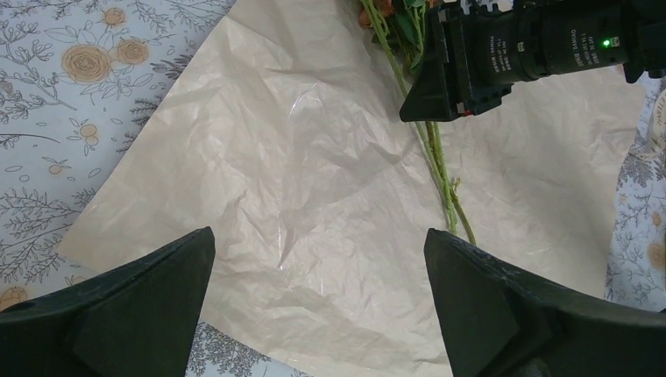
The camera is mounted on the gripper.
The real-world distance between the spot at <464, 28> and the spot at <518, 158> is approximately 23.2 cm.
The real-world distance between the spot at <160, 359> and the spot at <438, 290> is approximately 9.1 cm.
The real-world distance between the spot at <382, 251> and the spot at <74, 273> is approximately 27.6 cm.
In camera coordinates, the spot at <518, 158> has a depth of 48.5 cm.
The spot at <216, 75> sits 33.3 cm from the camera.
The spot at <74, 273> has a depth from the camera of 29.5 cm.
